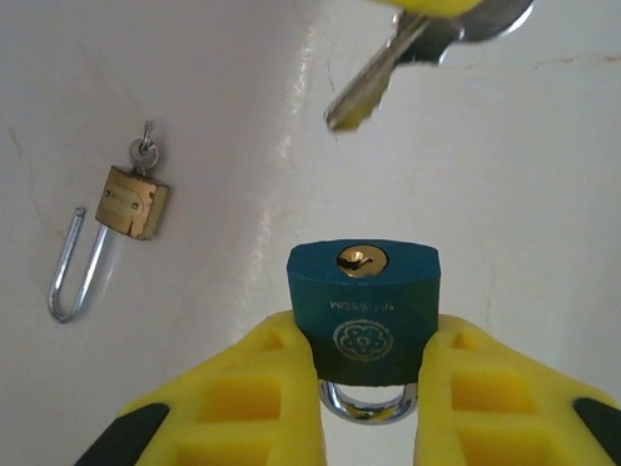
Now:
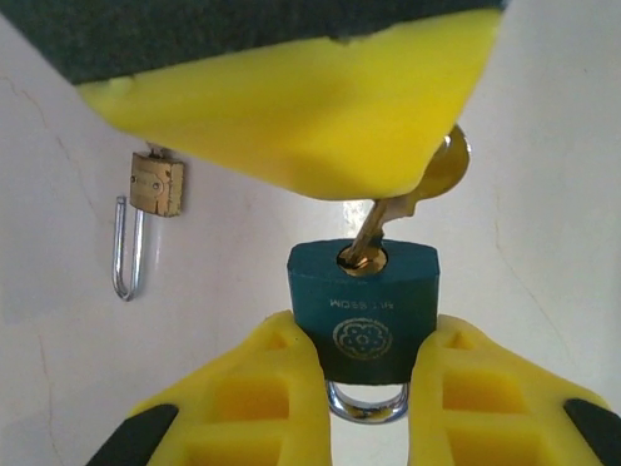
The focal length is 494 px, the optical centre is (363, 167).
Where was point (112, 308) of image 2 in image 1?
[39, 329]
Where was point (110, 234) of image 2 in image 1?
[56, 247]
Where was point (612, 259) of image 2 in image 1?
[588, 349]
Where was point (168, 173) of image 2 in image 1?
[152, 195]
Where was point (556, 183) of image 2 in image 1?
[548, 273]
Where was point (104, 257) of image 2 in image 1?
[42, 271]
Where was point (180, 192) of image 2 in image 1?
[159, 217]
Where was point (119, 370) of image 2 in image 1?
[30, 400]
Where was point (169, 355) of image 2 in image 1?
[101, 389]
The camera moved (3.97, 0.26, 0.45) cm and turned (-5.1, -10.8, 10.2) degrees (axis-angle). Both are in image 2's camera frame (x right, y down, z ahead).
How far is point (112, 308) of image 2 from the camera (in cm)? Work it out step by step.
Match in image 1: (39, 329)
Lens distortion: small
With the camera's turn undone = (39, 329) rotated by (5.1, 10.8, -10.2) degrees = (190, 310)
Disparity in x = 190 - 112 = 78 px
Pixels from centre = 190 - 363 = -173 px
Depth = (focal length * move right - pixels from centre * move ahead) / disparity = (494 * 3.97 - (-173) * 0.45) / 78 = (1961.18 - (-77.85)) / 78 = 2039.03 / 78 = 26.1 cm
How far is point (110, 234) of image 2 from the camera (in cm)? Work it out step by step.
Match in image 1: (56, 247)
Lens distortion: small
With the camera's turn undone = (56, 247) rotated by (5.1, 10.8, -10.2) degrees = (188, 237)
Disparity in x = 188 - 110 = 78 px
Pixels from centre = 188 - 363 = -175 px
Depth = (focal length * move right - pixels from centre * move ahead) / disparity = (494 * 3.97 - (-175) * 0.45) / 78 = (1961.18 - (-78.75)) / 78 = 2039.93 / 78 = 26.2 cm
